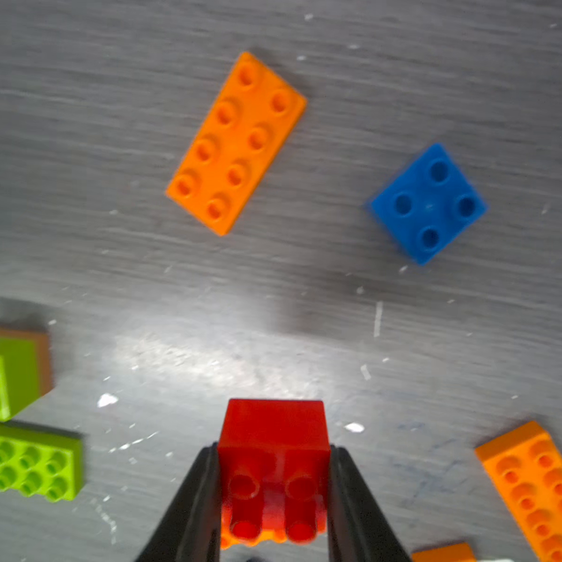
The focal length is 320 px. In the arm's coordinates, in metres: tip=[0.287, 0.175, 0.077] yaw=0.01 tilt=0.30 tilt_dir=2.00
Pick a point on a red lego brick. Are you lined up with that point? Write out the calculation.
Red lego brick: at (273, 427)
Where the gripper would land: (287, 462)
Gap right in the picture ≈ -0.005 m
Gap up in the picture ≈ 0.011 m
Picture right, in the arm's axes = (cos(yaw), sin(yaw)) = (cos(0.01), sin(0.01)) = (1.000, 0.010)
Picture up, in the arm's axes = (-sin(yaw), cos(yaw)) = (-0.010, 1.000)
Move = gap right × picture right + gap up × picture up = -0.005 × (1.000, 0.010) + 0.011 × (-0.010, 1.000) = (-0.005, 0.011) m
New position = tip + move = (0.287, 0.175) + (-0.005, 0.011) = (0.282, 0.186) m
Length of the move = √((-0.005)² + 0.011²) = 0.012 m
Lined up (within 0.02 m)? 0.012 < 0.02, so yes
